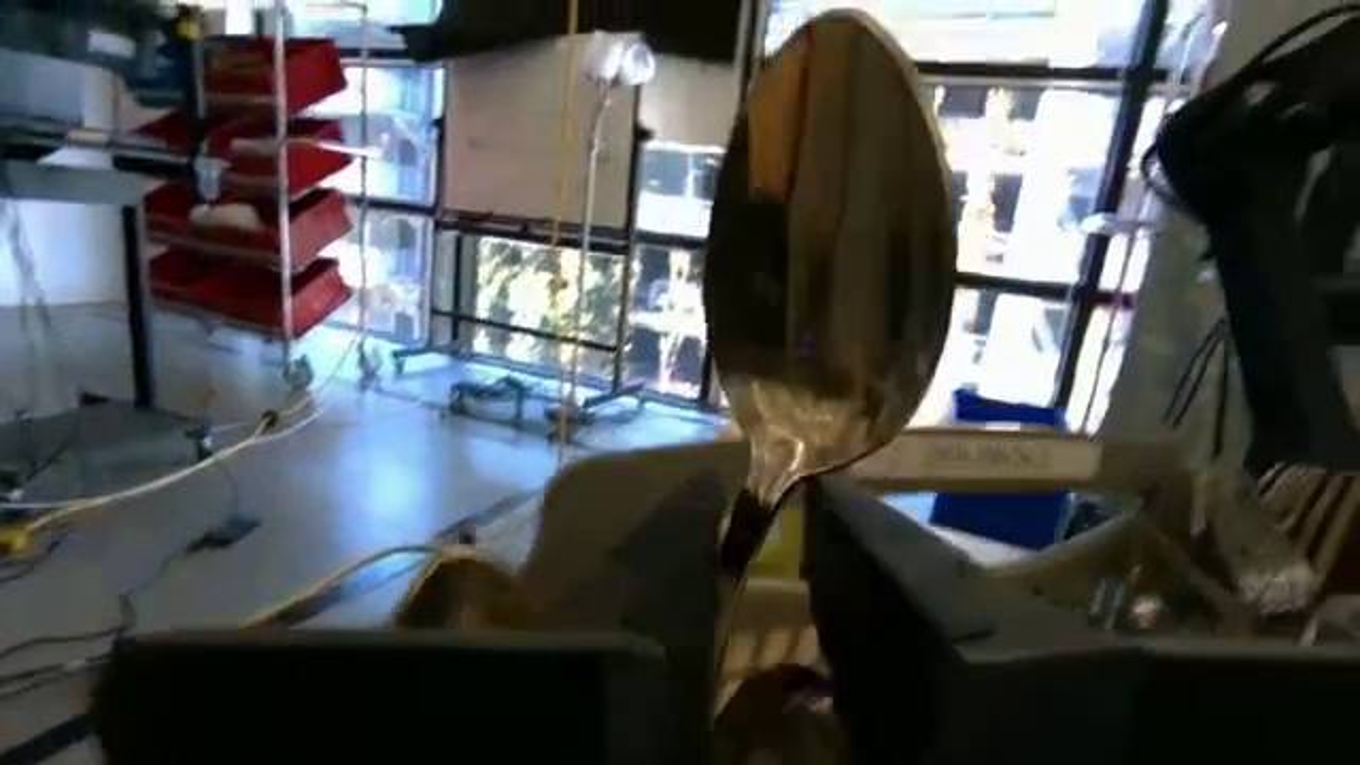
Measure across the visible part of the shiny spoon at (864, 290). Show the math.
Actual size ≈ 3.3 cm
Edges: (704, 290), (953, 290)
Size in the image = 953 - 704 = 249 px
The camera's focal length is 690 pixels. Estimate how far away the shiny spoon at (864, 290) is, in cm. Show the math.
Distance from the camera = focal length · actual size / size in the image = 690 · 3.3 / 249 = 9.1 cm
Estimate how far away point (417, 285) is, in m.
3.427
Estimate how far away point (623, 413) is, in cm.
310.0
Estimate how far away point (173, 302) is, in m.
2.874
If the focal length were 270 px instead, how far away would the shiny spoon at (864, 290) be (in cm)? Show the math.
Distance from the camera = focal length · actual size / size in the image = 270 · 3.3 / 249 = 3.6 cm
